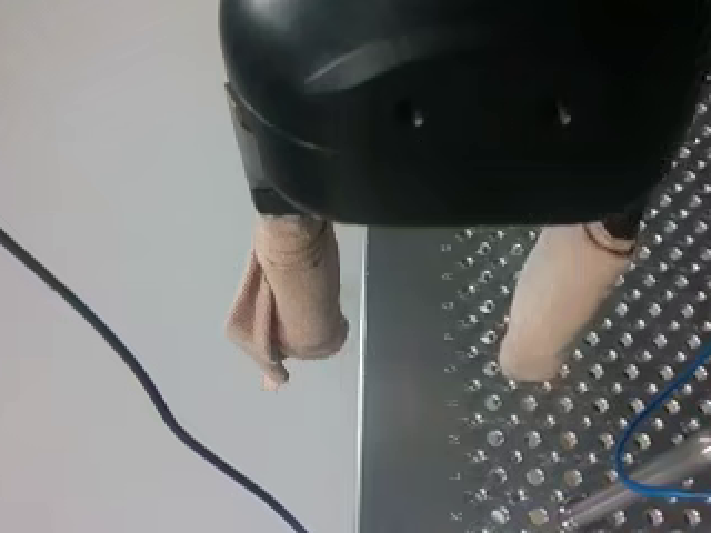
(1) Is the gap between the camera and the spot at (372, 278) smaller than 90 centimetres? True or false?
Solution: True
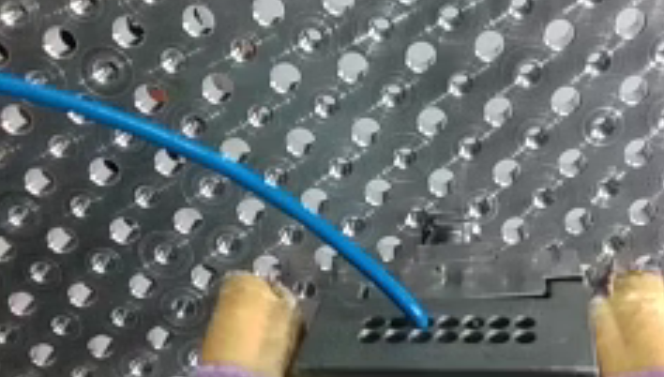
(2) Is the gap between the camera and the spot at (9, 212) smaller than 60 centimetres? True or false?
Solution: True
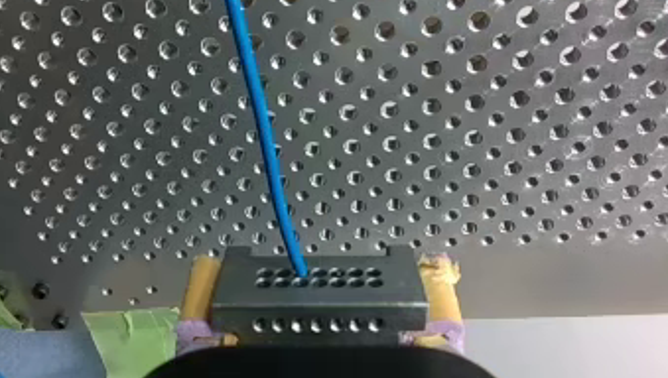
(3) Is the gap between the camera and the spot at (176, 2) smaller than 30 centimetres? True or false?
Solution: True
